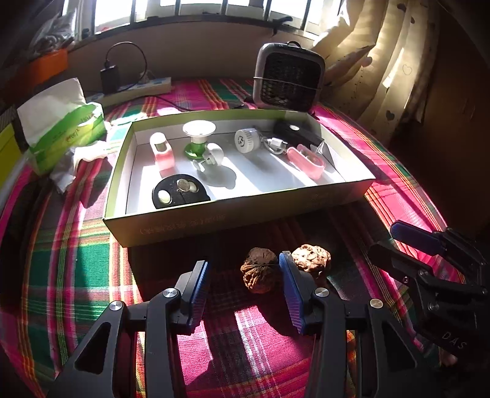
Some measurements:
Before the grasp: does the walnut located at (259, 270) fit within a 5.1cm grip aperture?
yes

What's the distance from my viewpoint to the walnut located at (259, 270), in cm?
It's about 10.3cm away.

